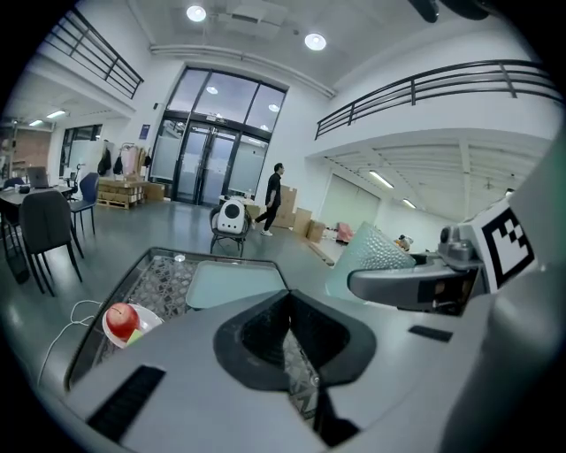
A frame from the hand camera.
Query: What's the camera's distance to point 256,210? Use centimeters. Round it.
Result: about 371 centimeters
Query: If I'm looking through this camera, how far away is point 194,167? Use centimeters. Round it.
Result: about 334 centimeters
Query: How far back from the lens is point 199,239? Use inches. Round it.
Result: about 79 inches
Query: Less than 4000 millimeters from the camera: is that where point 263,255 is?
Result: yes
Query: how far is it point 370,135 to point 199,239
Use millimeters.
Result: about 3492 millimeters
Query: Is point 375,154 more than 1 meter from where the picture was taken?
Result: yes
